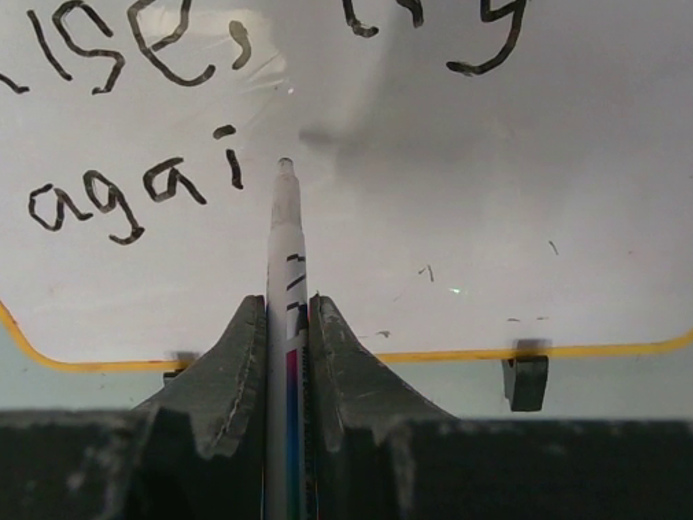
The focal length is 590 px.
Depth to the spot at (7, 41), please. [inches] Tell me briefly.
Around 6.4 in.
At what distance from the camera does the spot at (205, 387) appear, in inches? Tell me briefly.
About 3.4 in from the camera.
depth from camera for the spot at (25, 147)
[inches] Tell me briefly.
Depth: 7.4 in.
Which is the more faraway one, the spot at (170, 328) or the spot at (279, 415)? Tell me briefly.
The spot at (170, 328) lies farther out.
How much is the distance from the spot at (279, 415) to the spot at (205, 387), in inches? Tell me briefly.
It's about 0.9 in.
